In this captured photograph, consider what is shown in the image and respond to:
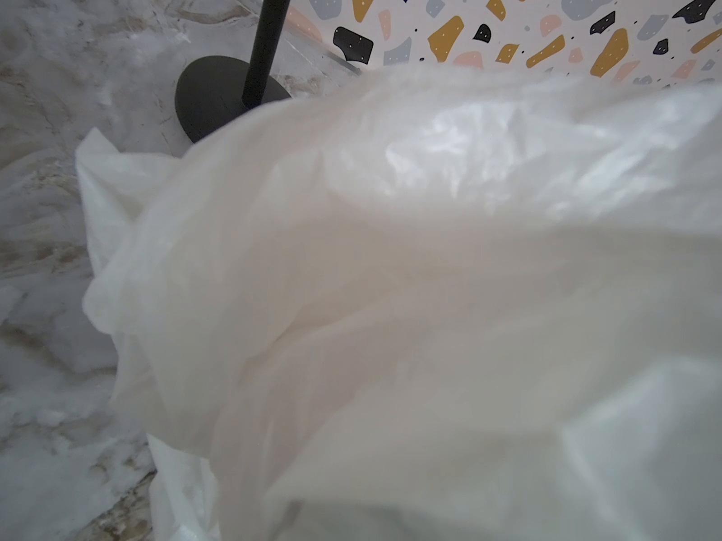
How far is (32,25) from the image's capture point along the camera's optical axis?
0.23 m

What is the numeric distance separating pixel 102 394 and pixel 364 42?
0.47 m

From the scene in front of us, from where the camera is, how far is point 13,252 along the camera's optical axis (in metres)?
0.18

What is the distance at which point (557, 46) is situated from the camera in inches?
17.38

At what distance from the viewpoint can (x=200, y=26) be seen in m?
0.31

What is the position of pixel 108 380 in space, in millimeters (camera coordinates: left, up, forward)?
(151, -62, 180)

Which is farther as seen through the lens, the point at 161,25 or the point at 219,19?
the point at 219,19

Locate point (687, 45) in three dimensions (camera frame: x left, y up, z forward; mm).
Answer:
(-468, 302, 443)

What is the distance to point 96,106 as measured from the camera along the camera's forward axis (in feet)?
0.76

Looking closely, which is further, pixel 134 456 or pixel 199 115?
pixel 199 115

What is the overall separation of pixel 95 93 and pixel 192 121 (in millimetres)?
65

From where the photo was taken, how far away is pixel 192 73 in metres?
0.27

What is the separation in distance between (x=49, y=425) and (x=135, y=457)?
0.04 m

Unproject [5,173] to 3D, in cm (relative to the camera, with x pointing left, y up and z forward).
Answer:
(21.9, 5.6, 19.1)

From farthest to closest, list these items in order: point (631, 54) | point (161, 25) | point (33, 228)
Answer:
1. point (631, 54)
2. point (161, 25)
3. point (33, 228)

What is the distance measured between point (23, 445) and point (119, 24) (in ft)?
0.99

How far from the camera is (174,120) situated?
0.854 ft

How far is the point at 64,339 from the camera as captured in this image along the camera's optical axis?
0.18 metres

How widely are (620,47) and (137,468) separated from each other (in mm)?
702

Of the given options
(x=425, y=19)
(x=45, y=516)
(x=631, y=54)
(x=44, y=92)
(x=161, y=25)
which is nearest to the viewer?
(x=45, y=516)

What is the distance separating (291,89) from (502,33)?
0.31 metres

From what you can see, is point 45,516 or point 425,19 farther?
point 425,19

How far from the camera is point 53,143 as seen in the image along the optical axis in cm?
21.0
